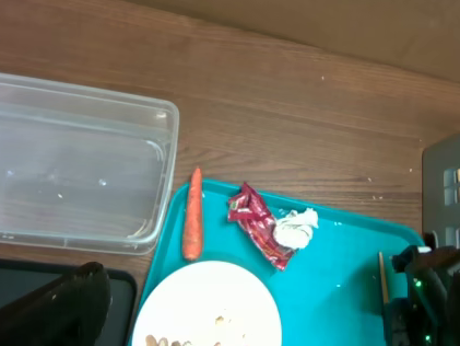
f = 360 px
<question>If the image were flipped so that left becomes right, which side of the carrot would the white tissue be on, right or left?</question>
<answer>left</answer>
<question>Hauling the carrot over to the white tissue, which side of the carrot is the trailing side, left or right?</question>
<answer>left</answer>
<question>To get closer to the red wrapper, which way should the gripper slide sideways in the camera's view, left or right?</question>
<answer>left</answer>
